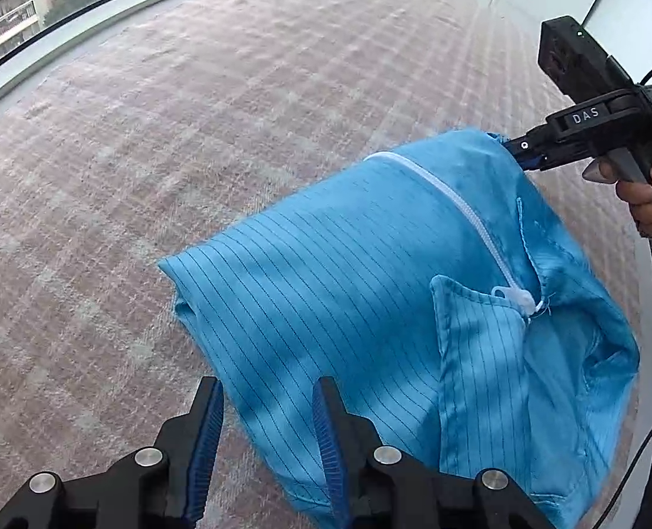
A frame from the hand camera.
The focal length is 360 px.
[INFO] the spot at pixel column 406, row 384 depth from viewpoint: 0.140 meters
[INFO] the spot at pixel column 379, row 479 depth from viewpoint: 0.070 meters
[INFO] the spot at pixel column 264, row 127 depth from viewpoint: 0.244 meters
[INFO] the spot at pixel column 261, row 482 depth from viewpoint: 0.143 meters
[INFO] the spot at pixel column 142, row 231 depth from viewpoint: 0.185 meters
